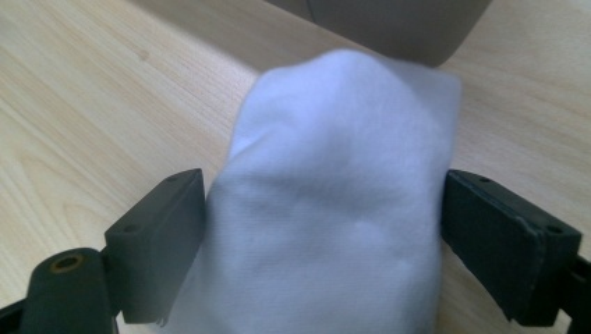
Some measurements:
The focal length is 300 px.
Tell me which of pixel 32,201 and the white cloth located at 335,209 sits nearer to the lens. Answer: The white cloth located at 335,209.
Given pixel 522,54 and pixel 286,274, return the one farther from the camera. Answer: Pixel 522,54.
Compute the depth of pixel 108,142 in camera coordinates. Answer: 15 centimeters.
